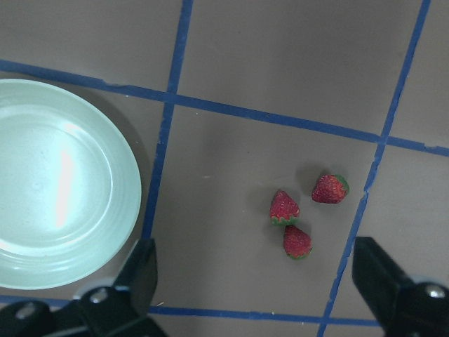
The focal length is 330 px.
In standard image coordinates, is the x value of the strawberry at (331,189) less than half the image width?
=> no
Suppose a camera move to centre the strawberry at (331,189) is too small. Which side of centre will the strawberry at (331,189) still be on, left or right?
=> right
